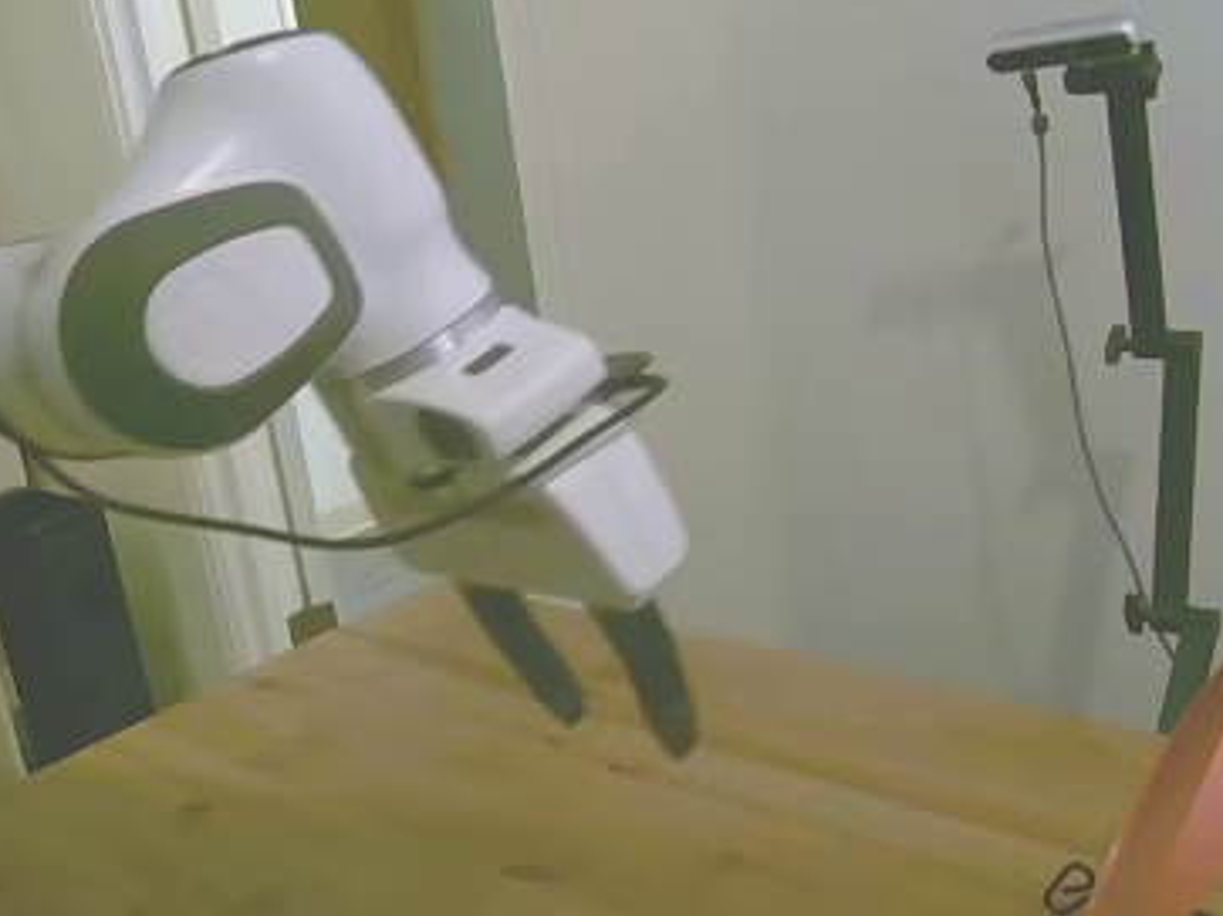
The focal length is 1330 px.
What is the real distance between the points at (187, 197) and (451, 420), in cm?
12.4
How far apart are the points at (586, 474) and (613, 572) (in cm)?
4.0
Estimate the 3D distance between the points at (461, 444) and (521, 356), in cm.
4.2
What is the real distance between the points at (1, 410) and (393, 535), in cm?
19.6
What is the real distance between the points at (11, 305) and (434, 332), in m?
0.16
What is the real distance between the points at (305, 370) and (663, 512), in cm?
14.8
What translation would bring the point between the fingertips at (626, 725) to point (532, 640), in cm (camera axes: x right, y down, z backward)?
-4.7, -3.8, -1.4
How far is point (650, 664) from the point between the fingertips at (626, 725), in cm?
7.5
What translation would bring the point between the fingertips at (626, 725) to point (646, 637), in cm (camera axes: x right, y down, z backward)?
0.9, -5.2, 6.7
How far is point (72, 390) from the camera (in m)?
0.46
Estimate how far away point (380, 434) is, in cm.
53.9
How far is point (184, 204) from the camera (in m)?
0.46
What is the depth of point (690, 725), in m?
0.60
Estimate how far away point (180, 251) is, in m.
0.45
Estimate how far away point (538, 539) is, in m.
0.55
